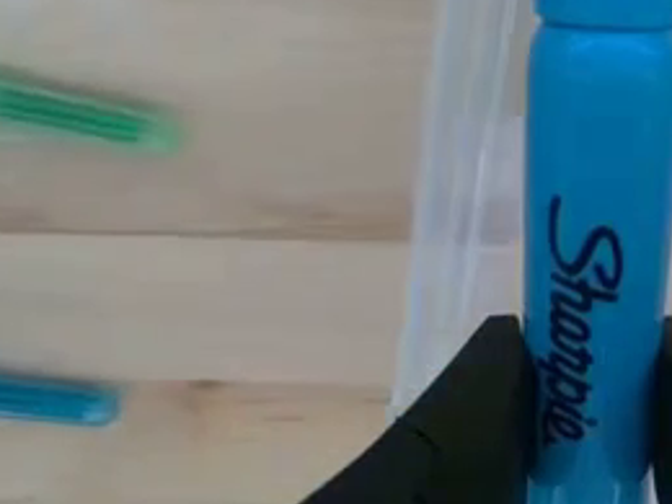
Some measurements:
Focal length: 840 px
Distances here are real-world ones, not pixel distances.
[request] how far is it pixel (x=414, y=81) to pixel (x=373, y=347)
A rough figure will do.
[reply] about 0.08 m
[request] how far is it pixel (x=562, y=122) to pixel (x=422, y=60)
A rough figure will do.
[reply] about 0.13 m
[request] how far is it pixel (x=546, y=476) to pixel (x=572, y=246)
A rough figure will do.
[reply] about 0.03 m
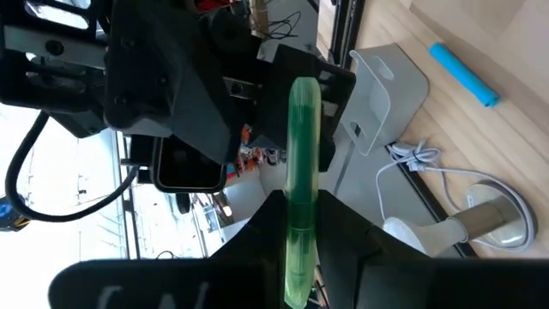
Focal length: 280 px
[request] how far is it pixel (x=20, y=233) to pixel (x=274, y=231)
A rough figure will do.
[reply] about 3.30 m
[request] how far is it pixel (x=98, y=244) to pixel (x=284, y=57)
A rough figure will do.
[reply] about 3.48 m
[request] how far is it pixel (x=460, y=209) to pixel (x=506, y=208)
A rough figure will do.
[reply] about 0.11 m
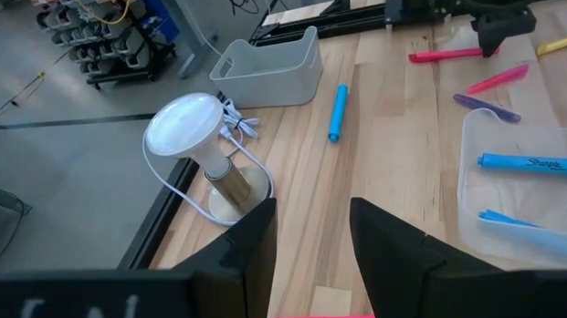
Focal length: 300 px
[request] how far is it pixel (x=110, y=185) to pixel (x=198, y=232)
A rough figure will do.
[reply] about 2.00 m
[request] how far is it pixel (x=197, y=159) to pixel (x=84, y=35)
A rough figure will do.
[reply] about 3.08 m
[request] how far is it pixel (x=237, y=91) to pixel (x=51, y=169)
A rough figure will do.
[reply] about 2.72 m
